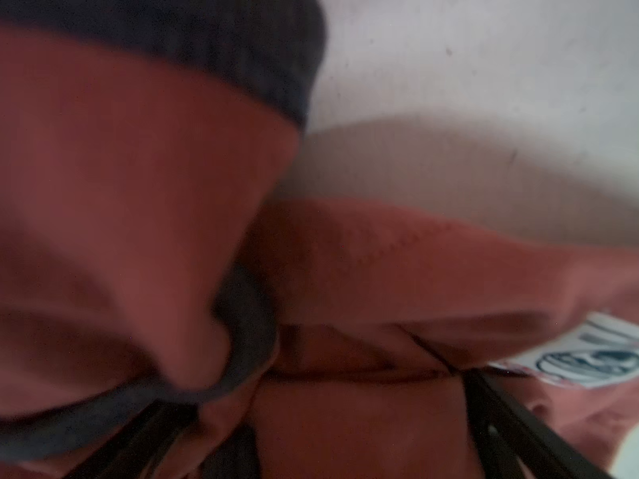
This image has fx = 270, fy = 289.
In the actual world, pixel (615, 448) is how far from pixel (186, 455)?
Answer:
0.152 meters
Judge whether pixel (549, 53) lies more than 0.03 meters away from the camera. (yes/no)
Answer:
yes
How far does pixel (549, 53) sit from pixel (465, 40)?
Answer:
0.020 meters
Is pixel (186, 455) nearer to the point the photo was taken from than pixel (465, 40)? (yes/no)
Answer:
no
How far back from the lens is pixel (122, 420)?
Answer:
0.073 meters
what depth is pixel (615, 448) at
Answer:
0.096 meters
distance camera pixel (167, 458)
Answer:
0.084 meters
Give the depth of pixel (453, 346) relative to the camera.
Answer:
0.082 meters
